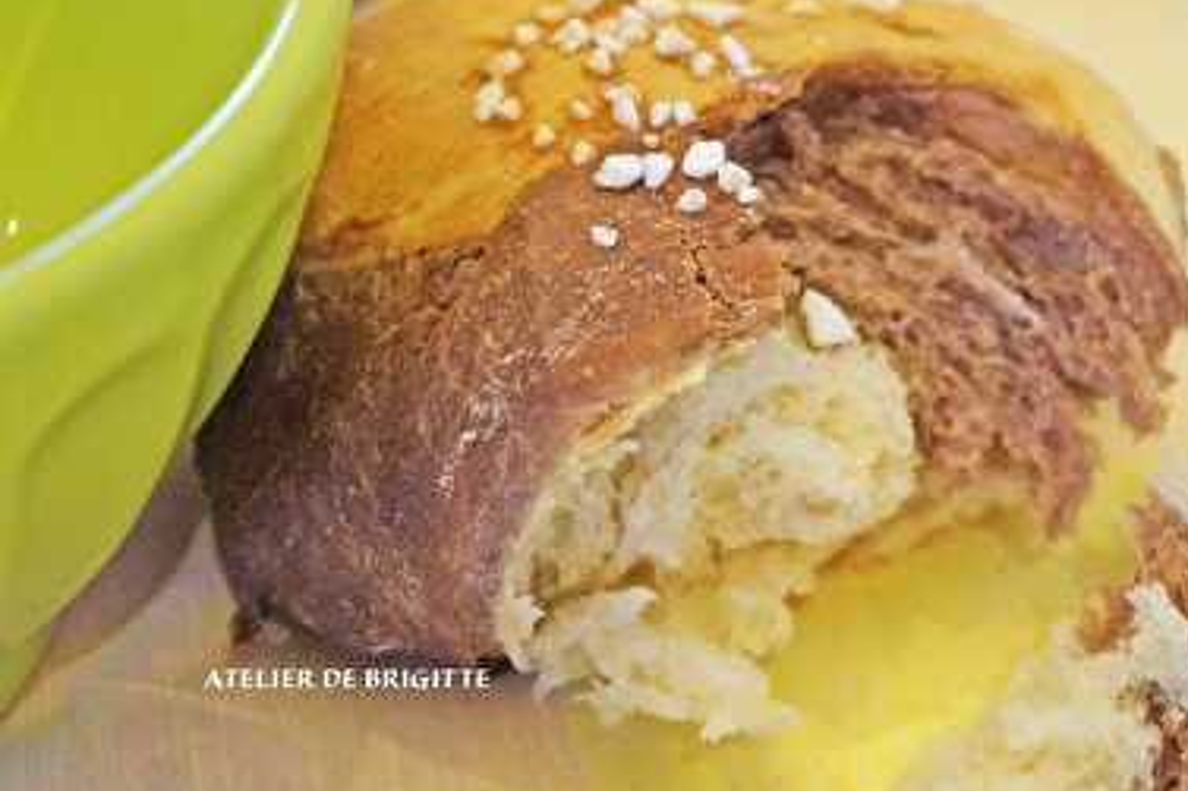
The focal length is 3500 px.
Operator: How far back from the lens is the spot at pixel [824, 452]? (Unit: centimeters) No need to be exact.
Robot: 35 centimeters
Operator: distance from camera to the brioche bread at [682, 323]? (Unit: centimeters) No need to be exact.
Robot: 33 centimeters
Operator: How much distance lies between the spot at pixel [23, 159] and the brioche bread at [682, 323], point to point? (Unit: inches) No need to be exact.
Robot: 3 inches
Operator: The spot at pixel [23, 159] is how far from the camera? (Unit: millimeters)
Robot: 349 millimeters
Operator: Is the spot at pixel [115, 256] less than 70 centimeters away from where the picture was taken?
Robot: yes
